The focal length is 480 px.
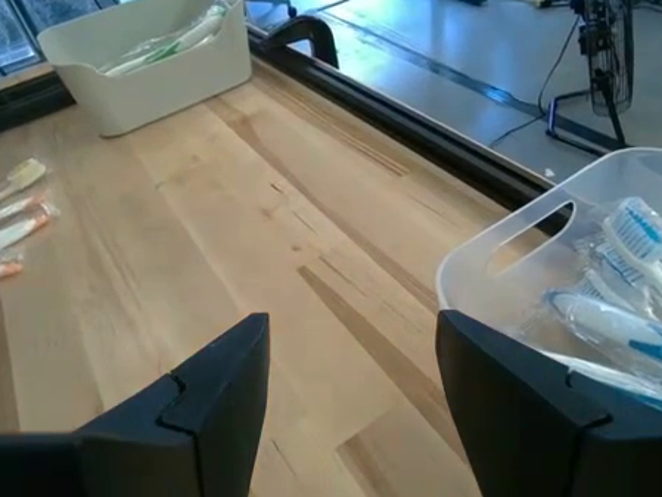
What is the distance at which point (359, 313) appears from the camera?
0.278 m

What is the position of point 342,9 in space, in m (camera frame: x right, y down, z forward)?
(0.076, -1.559, 3.085)

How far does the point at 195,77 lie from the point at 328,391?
1.211ft

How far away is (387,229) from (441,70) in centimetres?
220.8

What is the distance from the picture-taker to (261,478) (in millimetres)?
217

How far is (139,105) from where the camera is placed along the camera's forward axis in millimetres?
463

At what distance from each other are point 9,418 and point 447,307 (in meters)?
0.246

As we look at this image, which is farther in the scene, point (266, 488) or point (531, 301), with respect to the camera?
point (531, 301)

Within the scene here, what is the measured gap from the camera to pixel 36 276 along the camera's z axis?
0.337 meters

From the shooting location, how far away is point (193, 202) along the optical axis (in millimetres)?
375

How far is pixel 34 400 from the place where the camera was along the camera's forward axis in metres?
0.262

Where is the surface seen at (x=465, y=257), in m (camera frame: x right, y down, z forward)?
(0.056, 0.004, 0.200)

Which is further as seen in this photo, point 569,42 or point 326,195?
point 569,42

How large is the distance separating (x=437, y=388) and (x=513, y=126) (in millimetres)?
1859

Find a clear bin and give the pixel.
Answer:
[633,320]

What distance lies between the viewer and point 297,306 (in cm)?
28.8

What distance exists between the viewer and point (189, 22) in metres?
0.563

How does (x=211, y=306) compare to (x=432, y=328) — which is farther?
(x=211, y=306)
